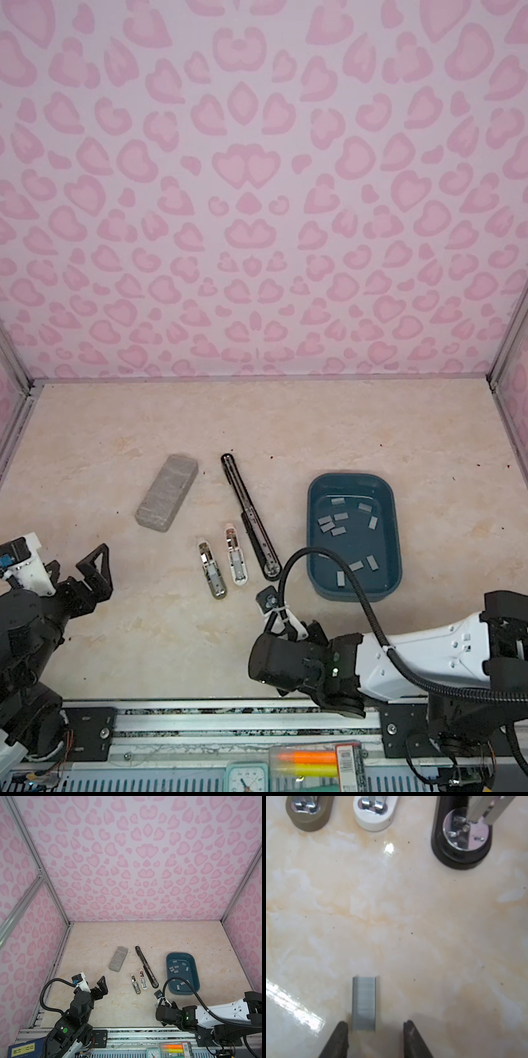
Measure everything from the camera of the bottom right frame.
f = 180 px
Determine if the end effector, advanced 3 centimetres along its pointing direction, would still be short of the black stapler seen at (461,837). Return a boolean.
true
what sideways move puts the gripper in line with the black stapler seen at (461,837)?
Approximately 5.5 centimetres to the right.
